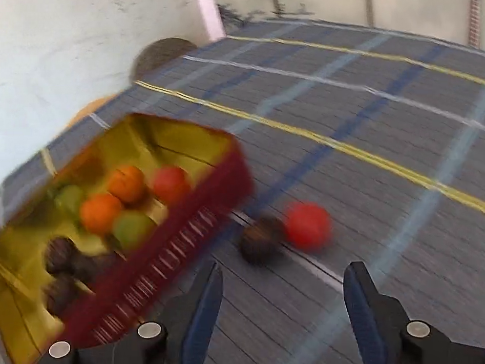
Switching this landscape shot to portrait by rotating it 90 degrees to the right, is the red tomato located at column 308, row 225 below or above the green fruit located at column 131, row 227?
Answer:
below
Between the tray located at column 149, row 142 and the image centre, which has the larger pixel x-coordinate, the object or the centre?
Answer:
the centre
If the red tomato located at column 308, row 225 is to end up where the green fruit located at column 131, row 227 is now, must it go left or right in the camera view?
Answer:
left
